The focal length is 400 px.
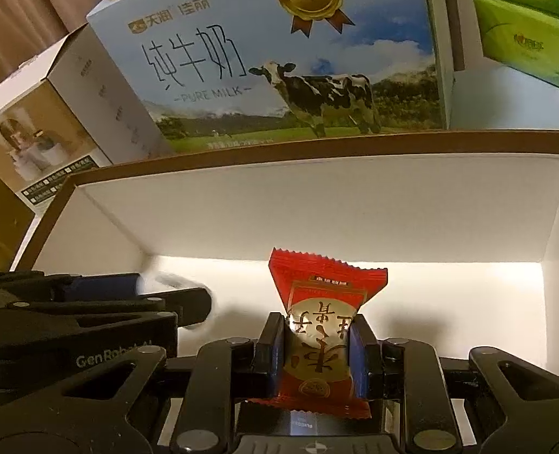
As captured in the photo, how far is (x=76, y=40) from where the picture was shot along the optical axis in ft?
1.115

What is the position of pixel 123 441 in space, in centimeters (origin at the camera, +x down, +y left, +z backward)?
(3.4, 2.6, -5.5)

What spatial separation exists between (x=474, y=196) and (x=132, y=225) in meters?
0.263

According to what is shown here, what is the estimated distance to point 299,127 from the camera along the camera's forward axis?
32.8 centimetres

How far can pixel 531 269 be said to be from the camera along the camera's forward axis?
0.227m

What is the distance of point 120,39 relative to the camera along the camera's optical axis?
30.1 cm

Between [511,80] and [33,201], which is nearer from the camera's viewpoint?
[511,80]

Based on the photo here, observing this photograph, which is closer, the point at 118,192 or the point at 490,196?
the point at 490,196

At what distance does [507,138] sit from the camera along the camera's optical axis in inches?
6.38

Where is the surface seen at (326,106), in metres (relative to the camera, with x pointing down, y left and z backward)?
(-0.092, -0.035, -0.300)

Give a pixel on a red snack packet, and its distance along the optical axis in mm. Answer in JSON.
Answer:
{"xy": [319, 334], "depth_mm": 123}

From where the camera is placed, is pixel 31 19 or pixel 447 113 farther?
pixel 31 19

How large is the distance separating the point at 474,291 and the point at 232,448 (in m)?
0.225

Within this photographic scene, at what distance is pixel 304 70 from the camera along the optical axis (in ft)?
0.909

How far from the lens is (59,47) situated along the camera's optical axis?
31.9cm

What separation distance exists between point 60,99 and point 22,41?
137.7 cm

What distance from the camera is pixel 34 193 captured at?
0.382 metres

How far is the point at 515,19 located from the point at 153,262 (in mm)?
411
